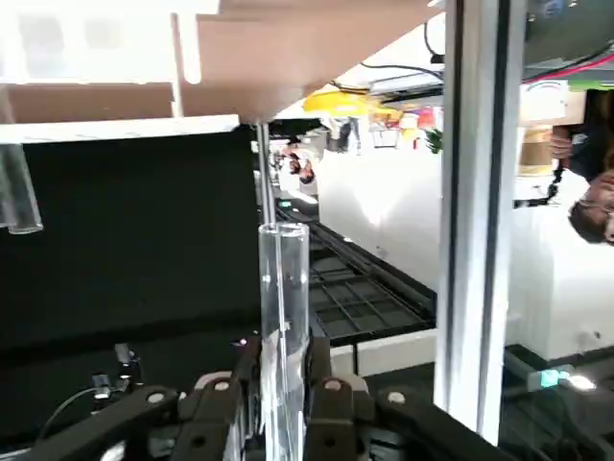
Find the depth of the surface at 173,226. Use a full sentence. In this image, the depth of the surface at 173,226 is roughly 1.39m.
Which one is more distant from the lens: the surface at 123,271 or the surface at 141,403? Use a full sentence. Measured from the camera, the farther of the surface at 123,271 and the surface at 141,403 is the surface at 123,271.
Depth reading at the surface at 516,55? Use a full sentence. The distance from the camera to the surface at 516,55 comes out to 0.25m.
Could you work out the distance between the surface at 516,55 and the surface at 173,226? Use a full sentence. Taking depth into account, the surface at 516,55 and the surface at 173,226 are 1.32m apart.
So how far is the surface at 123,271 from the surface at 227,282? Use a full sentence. The actual distance between the surface at 123,271 and the surface at 227,282 is close to 0.39m.
